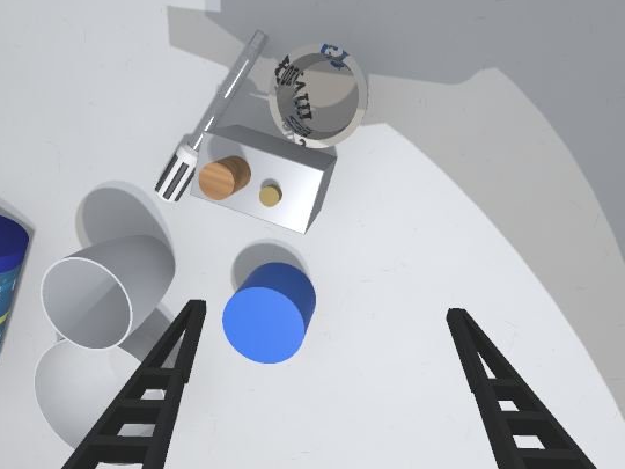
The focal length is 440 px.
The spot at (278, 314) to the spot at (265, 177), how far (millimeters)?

89

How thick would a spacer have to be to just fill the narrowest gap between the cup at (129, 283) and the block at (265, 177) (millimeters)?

64

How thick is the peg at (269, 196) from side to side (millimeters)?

11

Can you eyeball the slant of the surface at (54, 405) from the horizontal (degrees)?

82

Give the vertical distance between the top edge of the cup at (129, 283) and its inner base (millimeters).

64

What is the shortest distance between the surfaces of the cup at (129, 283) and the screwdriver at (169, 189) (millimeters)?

31

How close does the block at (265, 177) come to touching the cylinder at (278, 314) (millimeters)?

45

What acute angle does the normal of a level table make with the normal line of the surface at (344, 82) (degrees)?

0

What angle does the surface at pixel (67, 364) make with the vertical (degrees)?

28

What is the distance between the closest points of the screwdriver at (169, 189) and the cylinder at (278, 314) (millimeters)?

71

